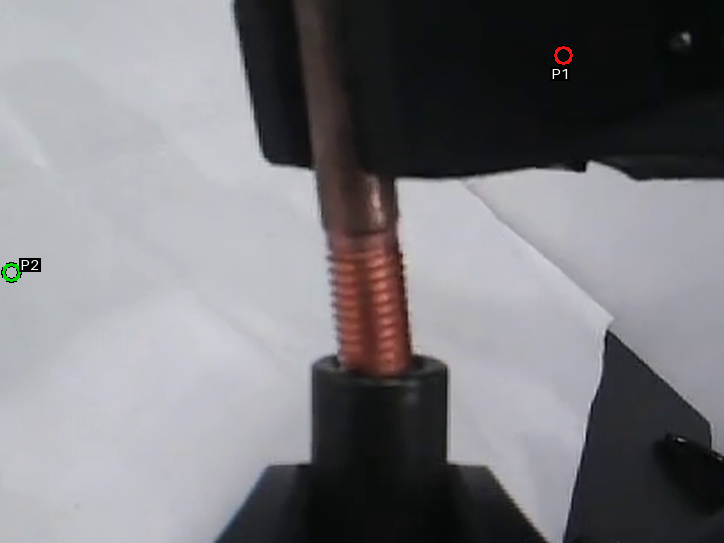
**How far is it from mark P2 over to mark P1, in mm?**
267

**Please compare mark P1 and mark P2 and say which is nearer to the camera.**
mark P1

